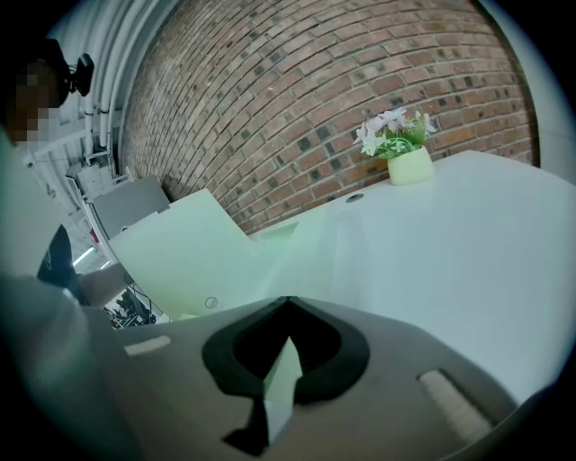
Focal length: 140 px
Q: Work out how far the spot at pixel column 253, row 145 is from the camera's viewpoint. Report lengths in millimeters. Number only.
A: 503
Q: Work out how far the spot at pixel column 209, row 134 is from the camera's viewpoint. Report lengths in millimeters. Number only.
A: 529
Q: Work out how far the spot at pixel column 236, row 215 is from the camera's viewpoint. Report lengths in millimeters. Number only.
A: 738
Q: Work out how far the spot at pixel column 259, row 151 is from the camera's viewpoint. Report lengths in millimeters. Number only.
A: 511
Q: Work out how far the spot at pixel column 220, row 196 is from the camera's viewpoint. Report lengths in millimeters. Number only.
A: 708
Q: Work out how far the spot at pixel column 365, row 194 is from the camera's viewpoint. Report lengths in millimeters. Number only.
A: 380
